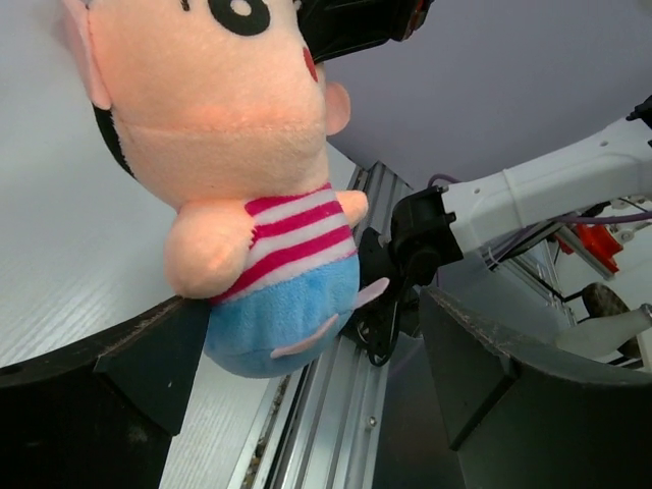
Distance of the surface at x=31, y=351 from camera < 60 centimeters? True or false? True
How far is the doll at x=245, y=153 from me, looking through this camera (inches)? Roughly 5.1 inches
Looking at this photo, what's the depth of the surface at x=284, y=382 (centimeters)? Roughly 38.4 centimeters
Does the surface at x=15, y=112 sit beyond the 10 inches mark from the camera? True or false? True
